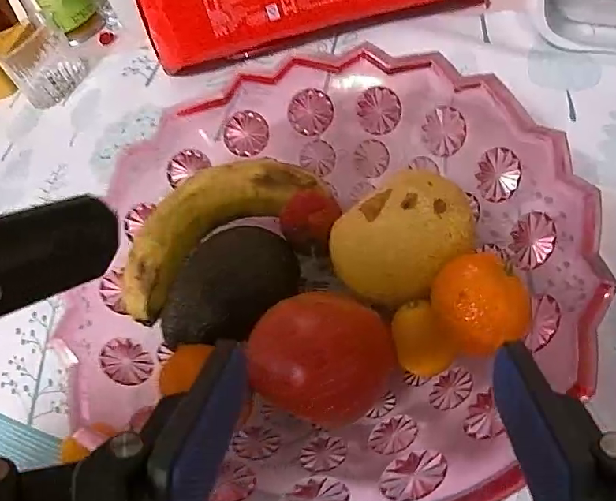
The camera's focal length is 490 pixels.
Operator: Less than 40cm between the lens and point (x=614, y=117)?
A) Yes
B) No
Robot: A
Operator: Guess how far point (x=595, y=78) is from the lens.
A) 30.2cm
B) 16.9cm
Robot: A
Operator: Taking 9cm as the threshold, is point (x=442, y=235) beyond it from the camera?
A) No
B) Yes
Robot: B
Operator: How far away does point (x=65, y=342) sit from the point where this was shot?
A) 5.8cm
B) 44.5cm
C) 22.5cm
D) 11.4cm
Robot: C
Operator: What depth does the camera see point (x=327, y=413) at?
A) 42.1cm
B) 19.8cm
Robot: B
